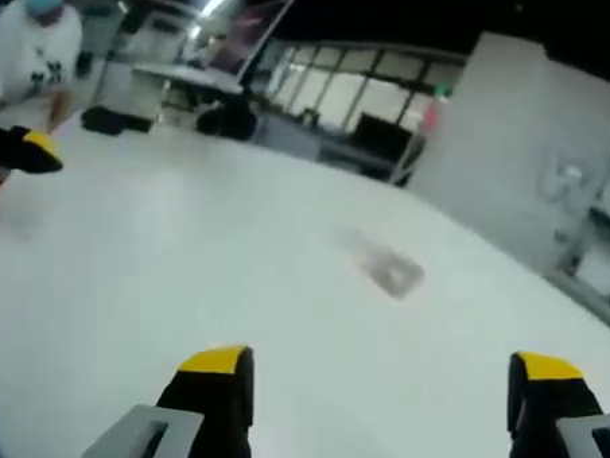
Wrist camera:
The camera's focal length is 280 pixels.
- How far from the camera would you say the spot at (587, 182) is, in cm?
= 139.2
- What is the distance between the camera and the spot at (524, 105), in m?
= 1.841
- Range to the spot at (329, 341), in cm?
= 21.0
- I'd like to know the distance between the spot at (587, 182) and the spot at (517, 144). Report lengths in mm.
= 737
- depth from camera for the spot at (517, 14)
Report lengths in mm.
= 1611
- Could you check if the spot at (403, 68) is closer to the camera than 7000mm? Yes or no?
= Yes
